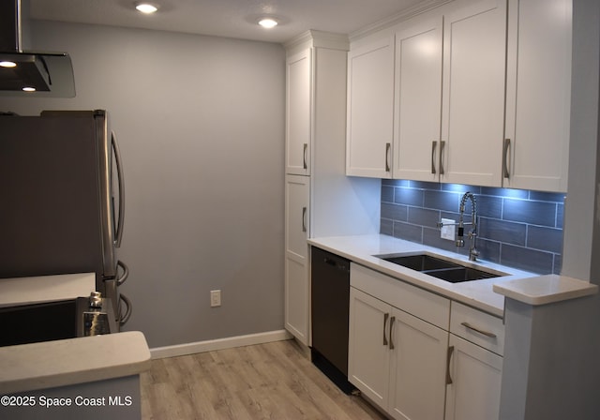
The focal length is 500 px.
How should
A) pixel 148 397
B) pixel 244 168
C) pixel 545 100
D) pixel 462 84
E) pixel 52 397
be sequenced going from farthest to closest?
1. pixel 244 168
2. pixel 148 397
3. pixel 462 84
4. pixel 545 100
5. pixel 52 397

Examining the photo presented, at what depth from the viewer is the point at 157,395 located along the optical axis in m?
3.05

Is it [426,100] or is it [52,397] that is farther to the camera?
[426,100]

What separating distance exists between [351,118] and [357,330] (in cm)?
141

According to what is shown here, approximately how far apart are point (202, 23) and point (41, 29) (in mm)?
983

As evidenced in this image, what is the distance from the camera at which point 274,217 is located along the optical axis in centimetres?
384

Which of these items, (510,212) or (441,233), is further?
(441,233)

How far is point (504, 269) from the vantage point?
2514mm

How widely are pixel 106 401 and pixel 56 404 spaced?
108 mm

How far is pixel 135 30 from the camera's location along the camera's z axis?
10.9 feet

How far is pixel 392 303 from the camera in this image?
8.41 ft

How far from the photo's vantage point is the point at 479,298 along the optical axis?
1.99 meters

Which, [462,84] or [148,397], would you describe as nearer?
[462,84]

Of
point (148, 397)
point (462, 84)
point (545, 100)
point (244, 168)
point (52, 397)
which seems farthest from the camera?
point (244, 168)

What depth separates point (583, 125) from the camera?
1.75 metres

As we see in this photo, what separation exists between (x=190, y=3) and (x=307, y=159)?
123cm

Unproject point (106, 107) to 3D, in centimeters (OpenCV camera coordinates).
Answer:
(-127, -67, 330)

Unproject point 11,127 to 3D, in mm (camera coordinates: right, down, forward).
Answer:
(-1315, -374, 2293)

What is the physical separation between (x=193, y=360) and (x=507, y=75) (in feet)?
8.92

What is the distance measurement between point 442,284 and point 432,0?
1465 mm

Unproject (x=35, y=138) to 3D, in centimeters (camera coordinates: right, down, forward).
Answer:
(-122, -33, 232)

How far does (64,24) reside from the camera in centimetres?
315

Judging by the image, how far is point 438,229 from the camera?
3090mm
